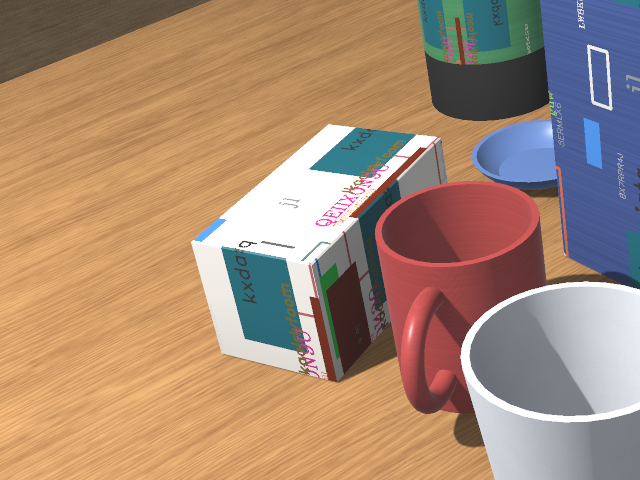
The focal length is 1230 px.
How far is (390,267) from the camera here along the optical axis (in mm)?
535

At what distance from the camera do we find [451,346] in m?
0.536

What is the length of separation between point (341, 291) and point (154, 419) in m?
0.110

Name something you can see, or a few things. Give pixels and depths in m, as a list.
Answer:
- bowl (519, 155): 0.743 m

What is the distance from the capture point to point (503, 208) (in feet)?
1.865

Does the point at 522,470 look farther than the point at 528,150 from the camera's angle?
No

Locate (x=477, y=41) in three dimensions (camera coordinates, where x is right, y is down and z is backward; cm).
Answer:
(9.9, -12.4, -77.2)

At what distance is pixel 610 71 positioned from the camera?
0.556 meters

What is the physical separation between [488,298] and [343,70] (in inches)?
16.63

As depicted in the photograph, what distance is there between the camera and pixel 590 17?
0.552 metres

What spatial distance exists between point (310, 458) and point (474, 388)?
166 millimetres

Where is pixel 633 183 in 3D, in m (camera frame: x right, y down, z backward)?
(0.147, -0.026, -0.576)

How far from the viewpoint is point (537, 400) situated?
1.488 feet

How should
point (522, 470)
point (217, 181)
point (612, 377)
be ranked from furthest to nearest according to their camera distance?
point (217, 181) > point (612, 377) > point (522, 470)

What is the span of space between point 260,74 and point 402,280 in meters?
0.437

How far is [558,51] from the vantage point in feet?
1.905

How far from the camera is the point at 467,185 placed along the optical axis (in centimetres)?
57.1
